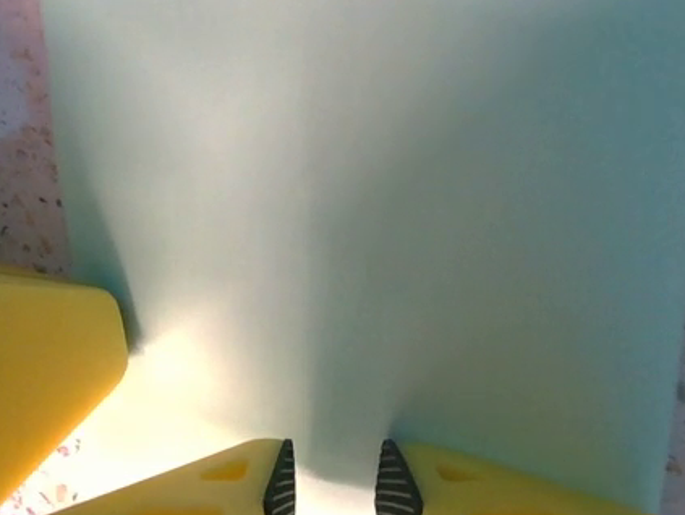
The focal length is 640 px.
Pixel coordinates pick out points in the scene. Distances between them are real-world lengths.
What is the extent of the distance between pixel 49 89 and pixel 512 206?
74 millimetres

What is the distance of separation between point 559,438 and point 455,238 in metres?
0.029

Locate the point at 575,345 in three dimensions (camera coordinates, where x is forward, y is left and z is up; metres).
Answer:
(0.076, -0.028, -0.011)

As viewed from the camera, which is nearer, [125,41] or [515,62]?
[515,62]

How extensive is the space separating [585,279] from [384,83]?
0.033 m

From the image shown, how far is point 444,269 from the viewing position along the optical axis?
0.080 m

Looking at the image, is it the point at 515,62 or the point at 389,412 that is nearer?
the point at 515,62

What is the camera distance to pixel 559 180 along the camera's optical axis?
7.1 centimetres

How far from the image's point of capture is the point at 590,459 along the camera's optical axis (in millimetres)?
80

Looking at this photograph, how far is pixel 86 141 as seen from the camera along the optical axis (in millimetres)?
99

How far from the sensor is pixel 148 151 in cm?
9.4

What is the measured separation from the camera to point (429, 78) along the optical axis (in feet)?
0.242

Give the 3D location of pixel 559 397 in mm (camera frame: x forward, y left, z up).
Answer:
(79, -27, -17)

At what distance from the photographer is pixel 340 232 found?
0.278 ft

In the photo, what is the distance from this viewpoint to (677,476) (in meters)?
0.077

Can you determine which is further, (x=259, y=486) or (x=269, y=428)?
(x=269, y=428)

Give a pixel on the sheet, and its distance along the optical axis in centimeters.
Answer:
[379, 131], 7.8 centimeters

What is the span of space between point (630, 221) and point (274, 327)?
0.050 metres
